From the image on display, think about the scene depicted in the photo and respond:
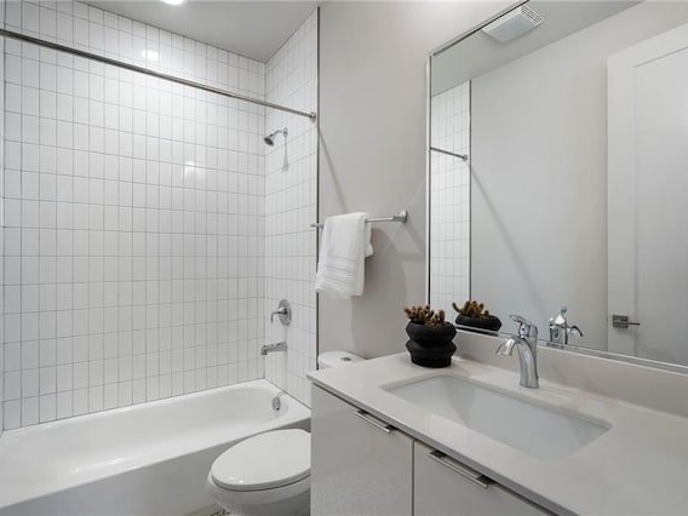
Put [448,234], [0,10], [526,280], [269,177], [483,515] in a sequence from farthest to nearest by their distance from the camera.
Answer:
1. [269,177]
2. [0,10]
3. [448,234]
4. [526,280]
5. [483,515]

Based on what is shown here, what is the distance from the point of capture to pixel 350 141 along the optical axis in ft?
5.81

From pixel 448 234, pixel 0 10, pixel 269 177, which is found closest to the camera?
pixel 448 234

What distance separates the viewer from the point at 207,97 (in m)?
2.30

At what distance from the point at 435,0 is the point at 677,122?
94 cm

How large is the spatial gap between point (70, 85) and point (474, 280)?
2.31m

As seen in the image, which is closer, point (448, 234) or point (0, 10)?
point (448, 234)

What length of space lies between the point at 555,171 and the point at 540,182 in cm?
5

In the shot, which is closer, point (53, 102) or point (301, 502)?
point (301, 502)

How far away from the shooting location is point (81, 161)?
188cm

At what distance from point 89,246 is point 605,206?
2337 millimetres

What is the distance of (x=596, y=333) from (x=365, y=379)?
2.03 ft

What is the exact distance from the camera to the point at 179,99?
2.19 metres

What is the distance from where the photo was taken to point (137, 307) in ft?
6.73

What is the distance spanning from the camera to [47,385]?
179cm

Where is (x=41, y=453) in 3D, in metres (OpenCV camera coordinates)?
(-1.53, 0.99, 1.69)

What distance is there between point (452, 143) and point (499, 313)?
2.05ft

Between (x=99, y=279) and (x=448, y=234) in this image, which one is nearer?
(x=448, y=234)

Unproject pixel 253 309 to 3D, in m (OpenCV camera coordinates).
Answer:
(-0.66, 0.37, 2.50)

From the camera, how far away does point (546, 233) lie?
1044mm

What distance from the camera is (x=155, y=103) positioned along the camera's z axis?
6.92ft

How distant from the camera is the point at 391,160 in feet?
5.02

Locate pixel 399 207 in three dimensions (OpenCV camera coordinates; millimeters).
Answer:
(230, -213, 1489)
